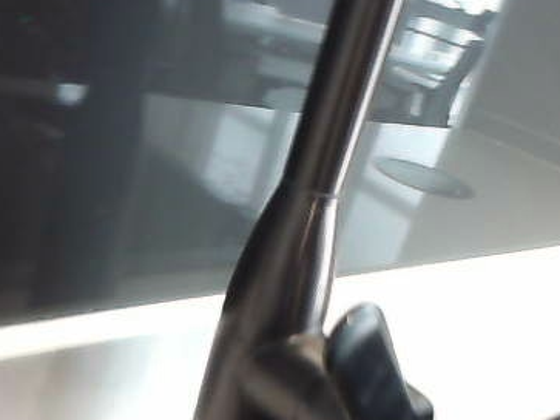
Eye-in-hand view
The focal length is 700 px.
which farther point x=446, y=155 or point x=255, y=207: point x=446, y=155
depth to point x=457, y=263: 53.6 centimetres
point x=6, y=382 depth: 28.7 centimetres
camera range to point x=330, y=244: 26.8 centimetres
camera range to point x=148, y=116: 30.9 centimetres
